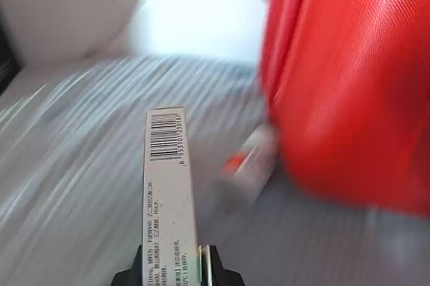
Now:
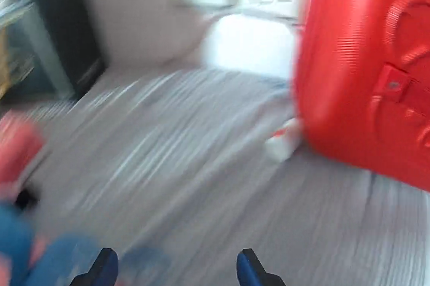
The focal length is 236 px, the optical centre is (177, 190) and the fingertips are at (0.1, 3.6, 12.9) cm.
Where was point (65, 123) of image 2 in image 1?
out of view
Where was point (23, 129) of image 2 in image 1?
out of view
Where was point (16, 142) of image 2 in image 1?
out of view
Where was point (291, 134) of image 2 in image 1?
[258, 161]
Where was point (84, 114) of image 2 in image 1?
out of view
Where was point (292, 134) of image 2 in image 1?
[260, 161]
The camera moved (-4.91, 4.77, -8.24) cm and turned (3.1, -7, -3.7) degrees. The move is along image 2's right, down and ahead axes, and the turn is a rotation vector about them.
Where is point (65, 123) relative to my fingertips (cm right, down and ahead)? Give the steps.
Same point in image 1: out of view, so can't triangulate
Estimated depth: about 27.3 cm
Right of the camera: about -14.6 cm
Down from the camera: about -8.8 cm
From the fingertips = (right, down, depth) - fingertips = (-14.6, -8.8, 27.3) - (0.1, 3.6, 12.9) = (-14.7, -12.4, 14.4) cm
Between the fingers? no
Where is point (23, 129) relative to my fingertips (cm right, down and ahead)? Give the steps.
Same point in image 1: out of view, so can't triangulate
Estimated depth: about 22.0 cm
Right of the camera: about -17.6 cm
Down from the camera: about -7.0 cm
From the fingertips = (right, down, depth) - fingertips = (-17.6, -7.0, 22.0) - (0.1, 3.6, 12.9) = (-17.7, -10.6, 9.1) cm
Between the fingers? no
